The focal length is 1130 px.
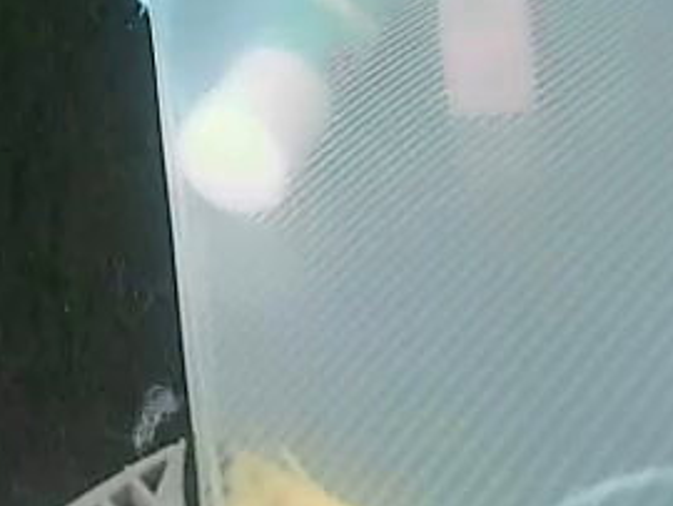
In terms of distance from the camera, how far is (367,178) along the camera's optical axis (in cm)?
23.8

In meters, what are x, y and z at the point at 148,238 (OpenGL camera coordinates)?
(-0.044, 0.003, -0.263)

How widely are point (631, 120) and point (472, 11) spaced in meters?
0.046

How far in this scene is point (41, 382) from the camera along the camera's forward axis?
0.870 feet

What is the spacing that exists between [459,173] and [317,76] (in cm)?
4.1

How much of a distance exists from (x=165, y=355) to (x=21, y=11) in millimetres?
86

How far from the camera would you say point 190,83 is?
0.252 meters

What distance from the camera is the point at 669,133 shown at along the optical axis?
0.776 ft

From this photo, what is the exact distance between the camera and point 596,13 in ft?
0.851

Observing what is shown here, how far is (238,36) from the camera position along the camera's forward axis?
10.15 inches

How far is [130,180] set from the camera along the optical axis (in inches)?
10.37

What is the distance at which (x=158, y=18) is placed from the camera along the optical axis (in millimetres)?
263

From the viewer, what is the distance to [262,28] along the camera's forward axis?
0.850 ft

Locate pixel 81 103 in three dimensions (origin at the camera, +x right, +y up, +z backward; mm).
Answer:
(-59, 34, -264)

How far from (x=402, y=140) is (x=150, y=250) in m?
0.065

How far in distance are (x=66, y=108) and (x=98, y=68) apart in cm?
1.2

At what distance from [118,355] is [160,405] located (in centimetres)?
1.5

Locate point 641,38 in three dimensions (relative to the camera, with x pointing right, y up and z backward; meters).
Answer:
(0.067, 0.047, -0.253)
